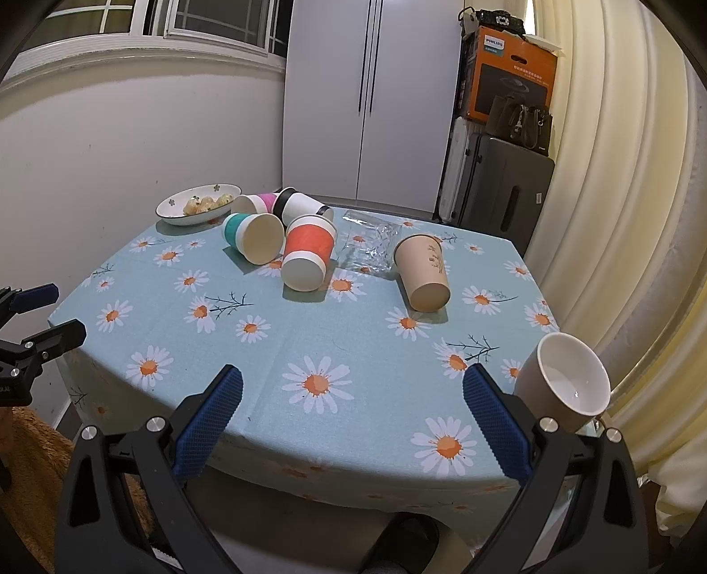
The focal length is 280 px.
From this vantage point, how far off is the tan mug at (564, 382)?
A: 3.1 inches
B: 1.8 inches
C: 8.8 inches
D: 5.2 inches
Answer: C: 8.8 inches
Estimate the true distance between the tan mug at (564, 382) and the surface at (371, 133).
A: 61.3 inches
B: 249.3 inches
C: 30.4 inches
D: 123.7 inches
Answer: A: 61.3 inches
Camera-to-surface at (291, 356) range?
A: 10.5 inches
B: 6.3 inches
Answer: A: 10.5 inches
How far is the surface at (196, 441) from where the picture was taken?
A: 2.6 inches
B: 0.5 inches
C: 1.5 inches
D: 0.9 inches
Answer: A: 2.6 inches
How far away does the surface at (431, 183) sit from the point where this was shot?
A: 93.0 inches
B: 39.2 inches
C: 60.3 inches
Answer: C: 60.3 inches
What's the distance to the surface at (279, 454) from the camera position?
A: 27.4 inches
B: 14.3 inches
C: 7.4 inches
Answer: C: 7.4 inches
